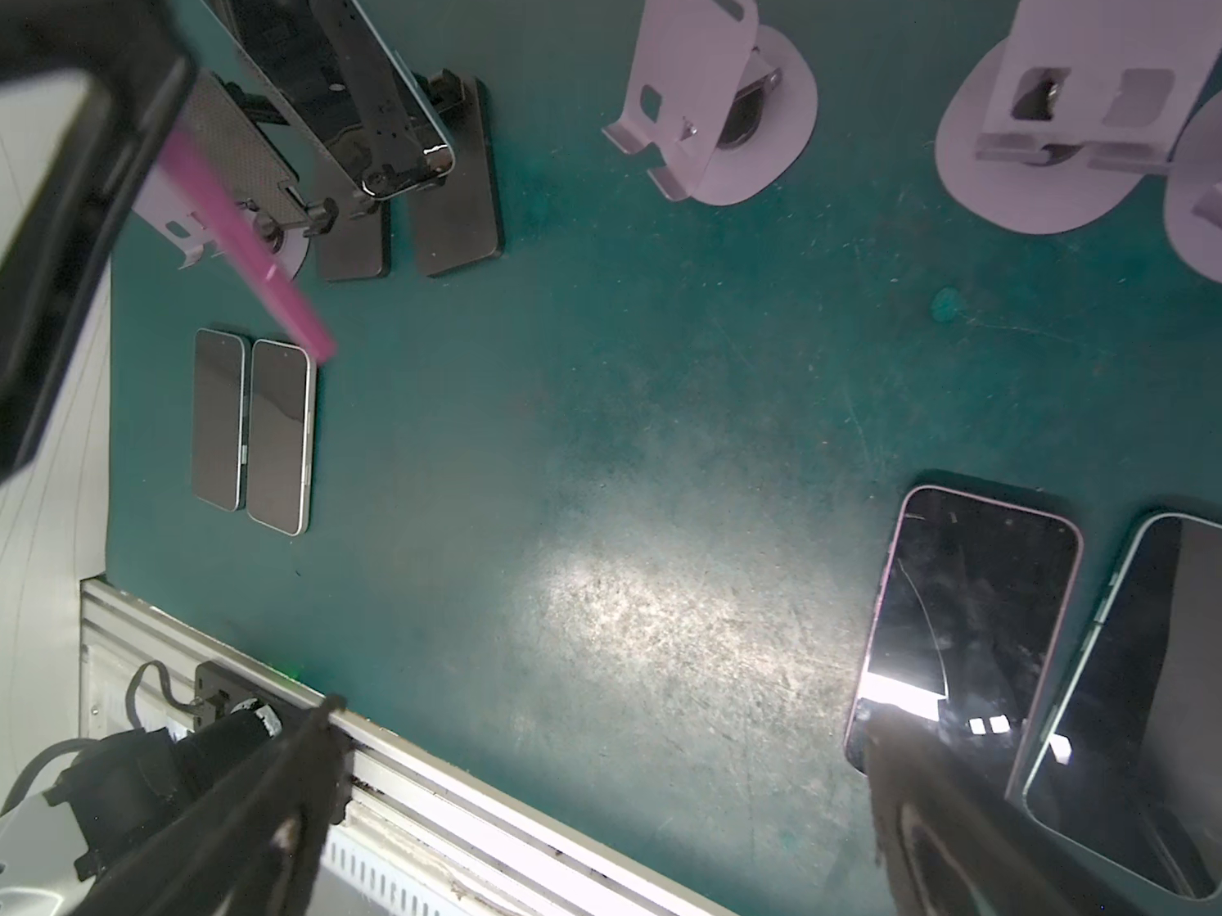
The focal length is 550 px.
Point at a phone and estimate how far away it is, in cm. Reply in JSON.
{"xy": [282, 367], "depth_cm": 45.3}
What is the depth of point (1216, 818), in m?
0.225
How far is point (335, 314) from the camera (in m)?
0.437
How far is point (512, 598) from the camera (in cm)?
37.8
